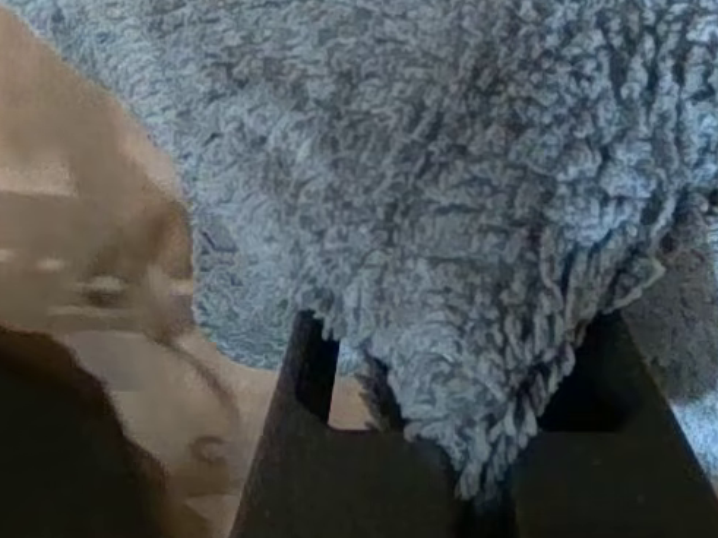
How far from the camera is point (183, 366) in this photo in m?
0.585

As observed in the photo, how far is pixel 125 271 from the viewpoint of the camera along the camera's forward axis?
1.749ft

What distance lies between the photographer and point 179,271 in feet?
1.763

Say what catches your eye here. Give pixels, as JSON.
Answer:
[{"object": "cloth", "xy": [445, 6]}]

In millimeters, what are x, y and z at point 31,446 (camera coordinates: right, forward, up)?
(-173, 503, -91)

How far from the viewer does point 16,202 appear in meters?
0.500

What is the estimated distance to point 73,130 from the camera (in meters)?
0.474

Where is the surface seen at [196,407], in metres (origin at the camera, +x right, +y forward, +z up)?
(-0.105, 0.606, -0.085)

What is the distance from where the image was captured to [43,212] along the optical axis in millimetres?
505

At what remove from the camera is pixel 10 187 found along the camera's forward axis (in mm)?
494

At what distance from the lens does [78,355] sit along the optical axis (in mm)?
573
